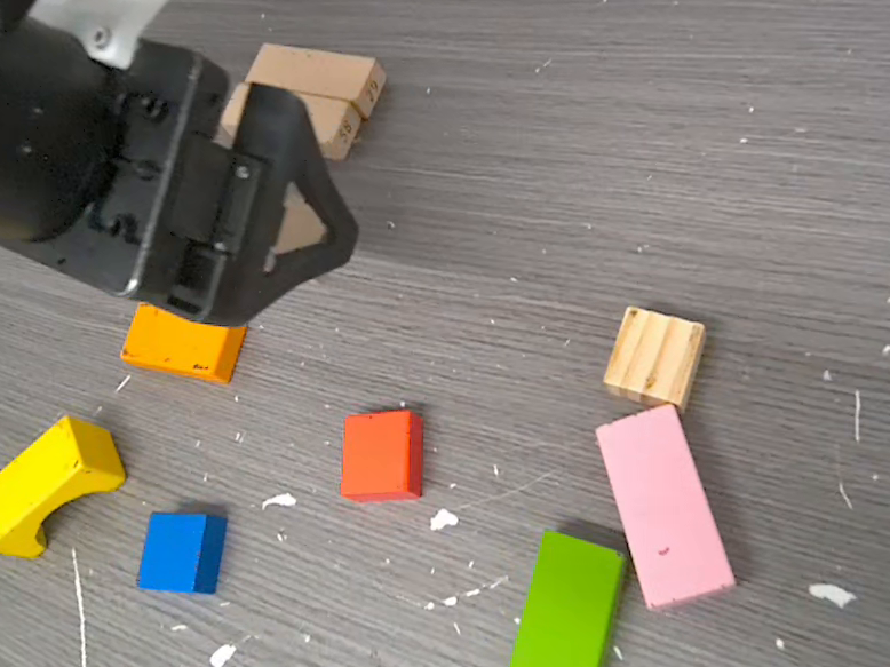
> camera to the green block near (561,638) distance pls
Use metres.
Estimated at 0.255 m.
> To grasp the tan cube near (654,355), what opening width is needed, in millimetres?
Looks like 30 mm.
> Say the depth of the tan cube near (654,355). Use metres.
0.279 m or so.
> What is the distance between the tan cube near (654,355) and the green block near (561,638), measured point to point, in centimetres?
Estimated: 9.7 cm.
